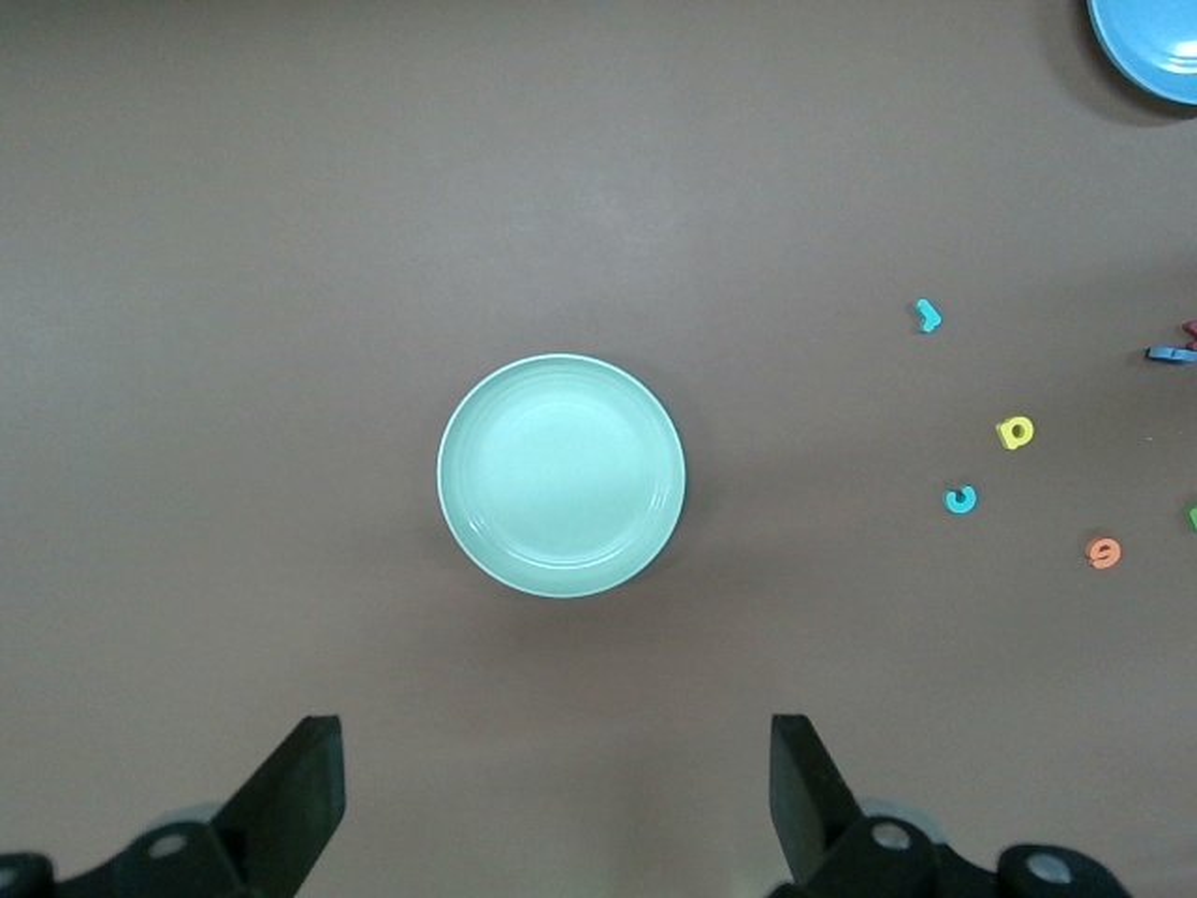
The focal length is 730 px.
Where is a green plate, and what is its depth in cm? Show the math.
Location: (560, 477)
Edge pixels: (436, 476), (685, 476)
Size in the image = 685 − 436 = 249 px
Physical size ≈ 19.9 cm
Distance from the camera = focal length × physical size / size in the image = 730 × 19.9 / 249 = 58.3 cm
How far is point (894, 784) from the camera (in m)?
0.65
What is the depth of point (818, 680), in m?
0.63
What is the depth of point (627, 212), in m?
0.57
